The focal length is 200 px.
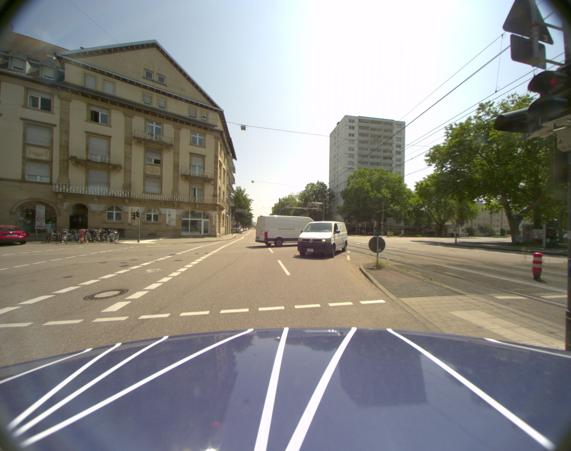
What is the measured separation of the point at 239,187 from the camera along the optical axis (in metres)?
60.7

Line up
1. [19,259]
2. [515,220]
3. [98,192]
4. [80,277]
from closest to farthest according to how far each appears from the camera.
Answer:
1. [80,277]
2. [19,259]
3. [98,192]
4. [515,220]

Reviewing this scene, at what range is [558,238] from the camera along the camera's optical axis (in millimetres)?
34891

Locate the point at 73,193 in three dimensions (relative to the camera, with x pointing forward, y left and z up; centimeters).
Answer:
(2095, 2228, 357)

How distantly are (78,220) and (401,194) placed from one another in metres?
65.9

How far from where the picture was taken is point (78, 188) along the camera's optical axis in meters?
21.1

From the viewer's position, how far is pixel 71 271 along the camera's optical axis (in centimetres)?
771

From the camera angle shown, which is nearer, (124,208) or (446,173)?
(124,208)

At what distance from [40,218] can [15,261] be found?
51.5 feet

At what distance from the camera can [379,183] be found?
5850cm

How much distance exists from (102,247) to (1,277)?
10.4 m

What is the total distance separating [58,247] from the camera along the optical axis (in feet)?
52.0

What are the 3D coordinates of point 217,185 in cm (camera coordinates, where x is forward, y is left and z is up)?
(2898, 995, 607)

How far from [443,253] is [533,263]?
32.7 ft

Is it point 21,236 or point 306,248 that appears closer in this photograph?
point 306,248

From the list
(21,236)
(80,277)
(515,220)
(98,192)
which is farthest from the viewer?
(515,220)

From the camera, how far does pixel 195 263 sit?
930cm

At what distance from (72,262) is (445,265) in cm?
1779

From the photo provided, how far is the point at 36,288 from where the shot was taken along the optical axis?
5.74 m

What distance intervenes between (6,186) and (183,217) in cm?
1490

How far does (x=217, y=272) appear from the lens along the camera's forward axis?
757 centimetres

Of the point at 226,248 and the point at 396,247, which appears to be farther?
the point at 396,247

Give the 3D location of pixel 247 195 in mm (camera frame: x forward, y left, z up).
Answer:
(61062, 11978, 9800)
